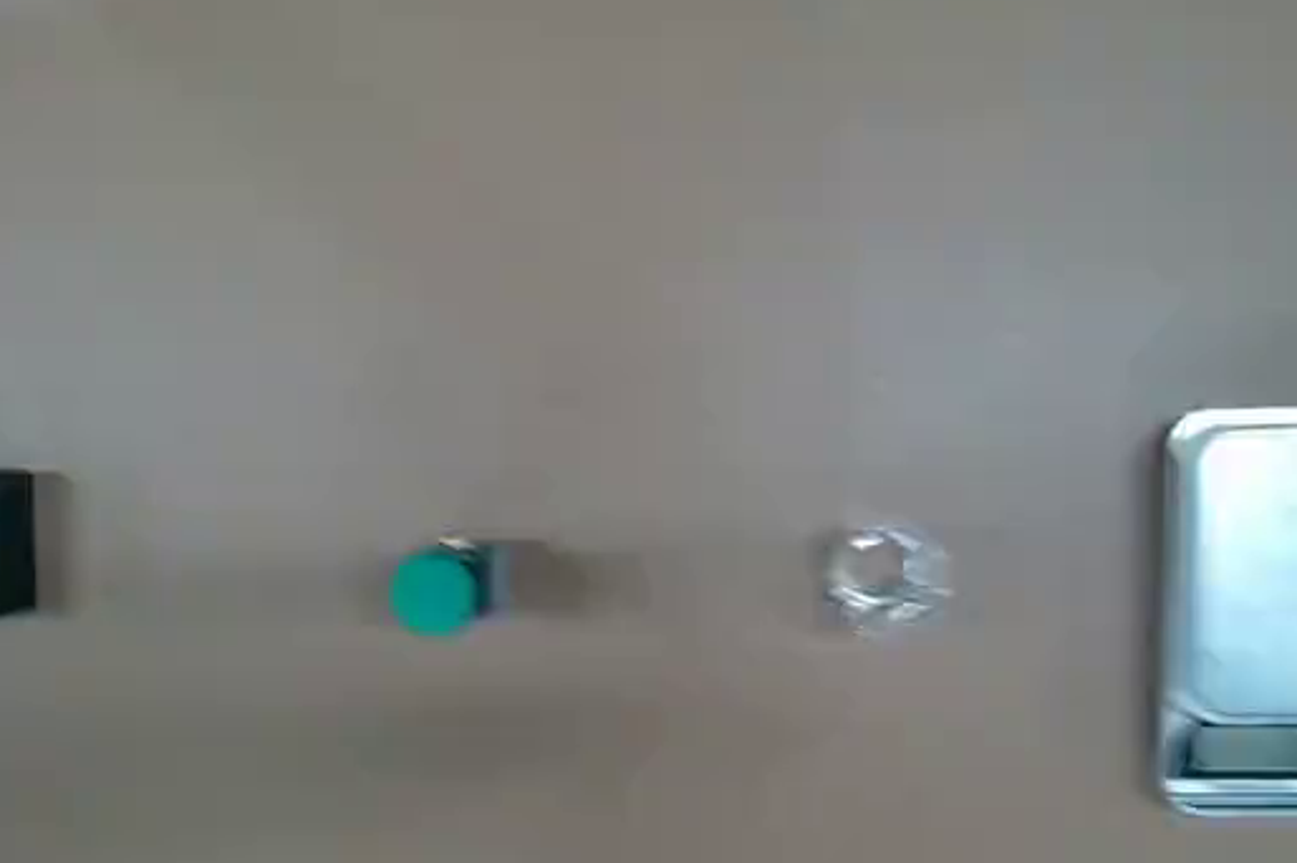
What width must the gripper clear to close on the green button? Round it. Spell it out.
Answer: Four centimetres.
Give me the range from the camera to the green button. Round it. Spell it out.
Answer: Forty-four centimetres.
